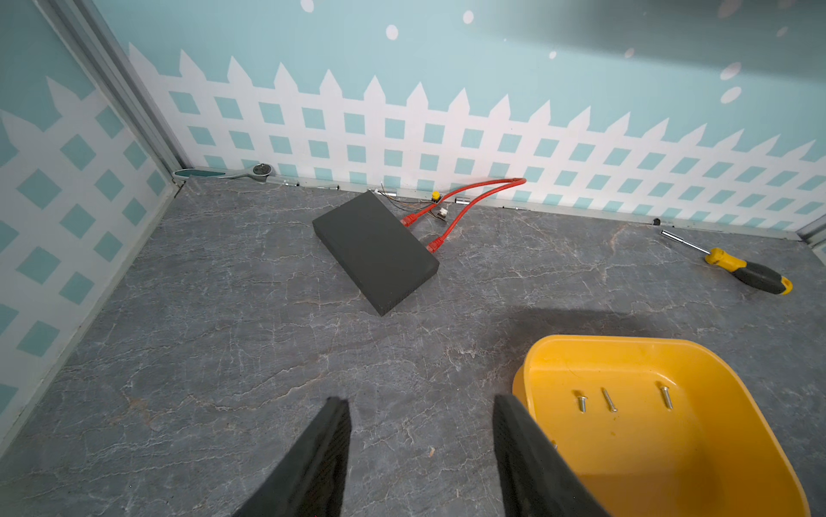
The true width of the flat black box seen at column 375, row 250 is 10 centimeters.
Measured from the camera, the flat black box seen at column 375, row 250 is 39 centimeters away.
